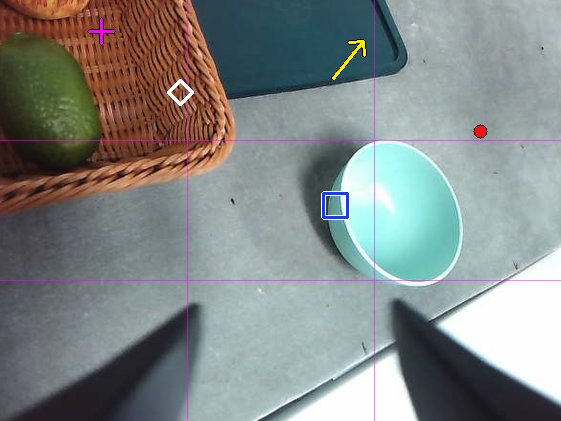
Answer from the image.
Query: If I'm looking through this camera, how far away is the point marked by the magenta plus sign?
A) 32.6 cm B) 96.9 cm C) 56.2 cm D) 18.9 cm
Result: A
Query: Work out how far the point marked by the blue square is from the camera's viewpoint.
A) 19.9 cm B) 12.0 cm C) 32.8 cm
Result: C
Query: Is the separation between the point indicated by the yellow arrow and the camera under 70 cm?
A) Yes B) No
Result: A
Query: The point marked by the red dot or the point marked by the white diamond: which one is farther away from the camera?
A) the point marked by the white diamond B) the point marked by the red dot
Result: B
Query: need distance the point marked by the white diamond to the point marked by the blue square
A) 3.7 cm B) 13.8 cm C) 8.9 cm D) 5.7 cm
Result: B
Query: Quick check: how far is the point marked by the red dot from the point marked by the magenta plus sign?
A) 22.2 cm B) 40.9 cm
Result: B
